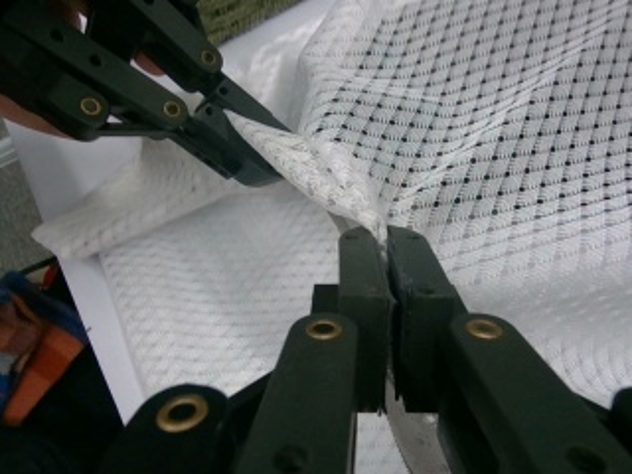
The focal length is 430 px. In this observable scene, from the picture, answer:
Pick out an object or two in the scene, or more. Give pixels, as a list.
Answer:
- mesh (534, 149)

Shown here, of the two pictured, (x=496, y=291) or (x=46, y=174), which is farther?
(x=46, y=174)

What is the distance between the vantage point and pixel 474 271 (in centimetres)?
17.4

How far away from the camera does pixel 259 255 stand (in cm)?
20.6

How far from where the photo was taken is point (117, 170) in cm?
24.5

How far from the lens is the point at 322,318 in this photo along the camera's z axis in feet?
0.24

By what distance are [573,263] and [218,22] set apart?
252 millimetres

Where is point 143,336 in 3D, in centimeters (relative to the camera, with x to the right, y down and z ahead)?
(-7.6, 4.4, 19.4)

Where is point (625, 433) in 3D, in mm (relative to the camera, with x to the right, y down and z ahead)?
(40, 25, 53)

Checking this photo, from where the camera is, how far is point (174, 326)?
0.19m

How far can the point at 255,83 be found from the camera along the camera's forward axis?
0.868ft

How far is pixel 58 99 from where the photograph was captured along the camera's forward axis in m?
0.12

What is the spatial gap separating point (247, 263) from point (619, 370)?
16.1 cm

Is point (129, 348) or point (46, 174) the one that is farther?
point (46, 174)

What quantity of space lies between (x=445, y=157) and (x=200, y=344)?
13.3 centimetres

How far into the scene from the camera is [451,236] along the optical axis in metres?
0.18

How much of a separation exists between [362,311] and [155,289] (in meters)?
0.15

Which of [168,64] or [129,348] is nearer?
[168,64]
